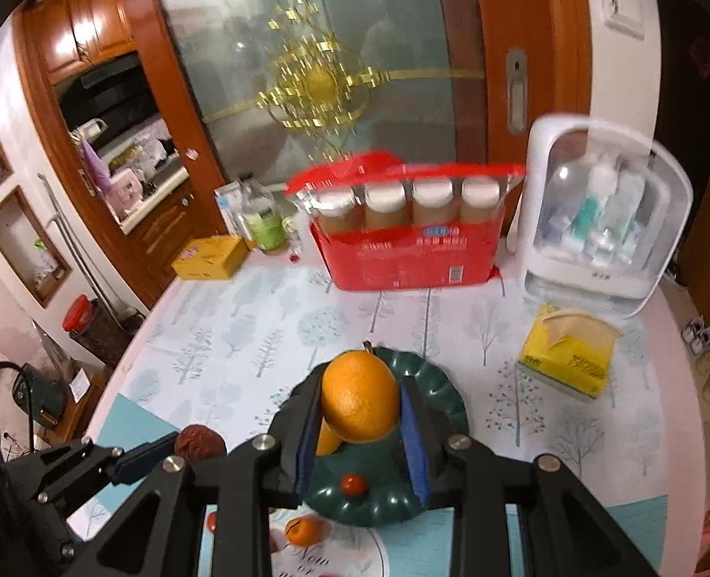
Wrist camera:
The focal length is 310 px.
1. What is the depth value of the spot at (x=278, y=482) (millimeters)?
63 millimeters.
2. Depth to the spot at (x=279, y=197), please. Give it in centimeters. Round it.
Somewhere near 59 centimeters.
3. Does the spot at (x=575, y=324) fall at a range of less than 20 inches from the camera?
yes
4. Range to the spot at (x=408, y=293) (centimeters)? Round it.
Estimated at 51 centimeters.
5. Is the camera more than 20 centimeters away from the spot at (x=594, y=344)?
yes
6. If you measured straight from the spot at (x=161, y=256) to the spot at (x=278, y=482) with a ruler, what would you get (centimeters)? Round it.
approx 160 centimeters
